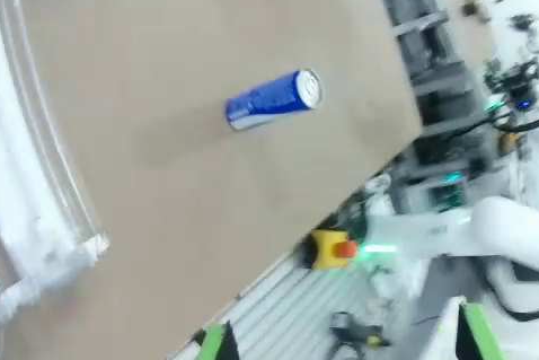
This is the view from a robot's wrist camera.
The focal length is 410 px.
Measured across, the blue can at x=292, y=93 comes to 46 mm.
